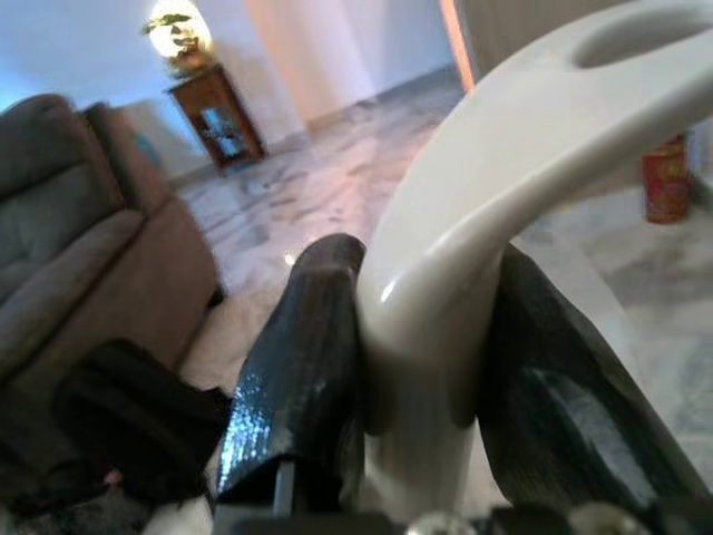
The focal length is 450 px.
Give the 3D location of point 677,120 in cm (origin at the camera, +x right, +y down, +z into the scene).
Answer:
(5.8, -2.5, 8.1)

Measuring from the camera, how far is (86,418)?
1.001 m

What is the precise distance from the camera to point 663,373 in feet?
3.014

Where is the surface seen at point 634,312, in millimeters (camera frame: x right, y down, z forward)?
(632, 117, 1025)

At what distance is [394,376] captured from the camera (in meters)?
0.067

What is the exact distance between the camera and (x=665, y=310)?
1001 millimetres

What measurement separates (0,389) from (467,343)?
1.151m

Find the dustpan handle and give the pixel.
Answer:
[524, 167]

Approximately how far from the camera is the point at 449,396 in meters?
0.070

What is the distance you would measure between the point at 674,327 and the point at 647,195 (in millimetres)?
382

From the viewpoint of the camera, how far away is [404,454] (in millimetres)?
78

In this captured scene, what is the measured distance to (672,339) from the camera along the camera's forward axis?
3.130 ft

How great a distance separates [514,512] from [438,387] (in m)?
0.022

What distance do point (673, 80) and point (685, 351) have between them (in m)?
1.079

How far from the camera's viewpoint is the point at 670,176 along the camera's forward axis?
1108 millimetres
